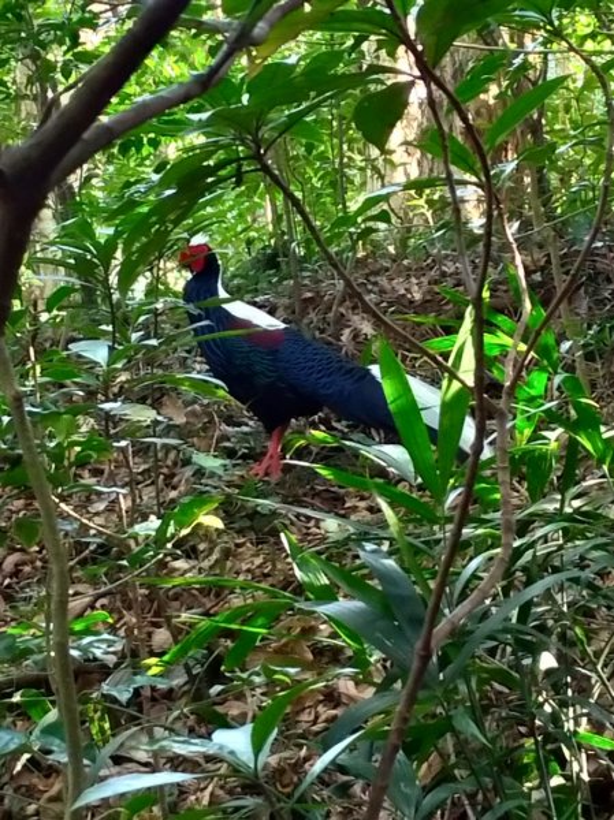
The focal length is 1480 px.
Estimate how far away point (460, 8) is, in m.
1.537
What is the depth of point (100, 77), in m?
1.222
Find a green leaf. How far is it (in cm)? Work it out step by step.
Pixel: (456, 399)
Edge pixels: (443, 485), (469, 308)
Size in the image = sqrt((469 - 443)^2 + (485 - 308)^2) = 179 px
Actual size: about 22.7 cm
Distance from the camera = focal length * actual size / size in the image = 1480 * 22.7 / 179 = 187.7 cm
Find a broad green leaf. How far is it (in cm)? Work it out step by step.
Pixel: (409, 420)
Edge pixels: (382, 343), (438, 499)
Size in the image = sqrt((438 - 382)^2 + (499 - 343)^2) = 166 px
Actual size: about 21.3 cm
Distance from the camera = focal length * actual size / size in the image = 1480 * 21.3 / 166 = 189.9 cm
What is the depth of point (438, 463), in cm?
188.8
